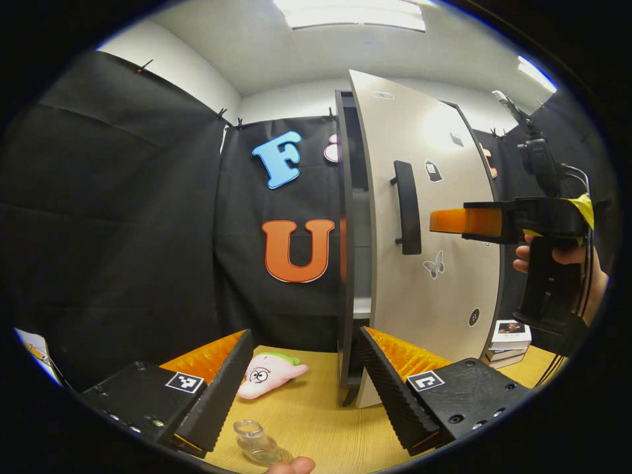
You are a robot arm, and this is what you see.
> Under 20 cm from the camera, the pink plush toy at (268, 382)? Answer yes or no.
no
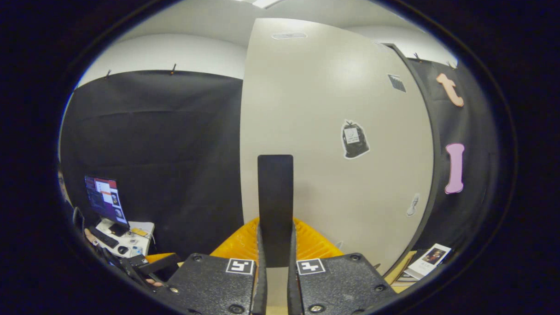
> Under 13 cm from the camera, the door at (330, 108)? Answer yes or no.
no
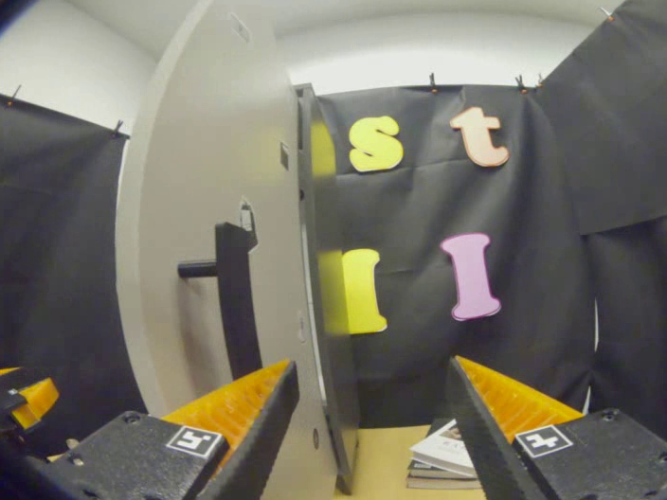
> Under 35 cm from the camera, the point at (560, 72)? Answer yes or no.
no
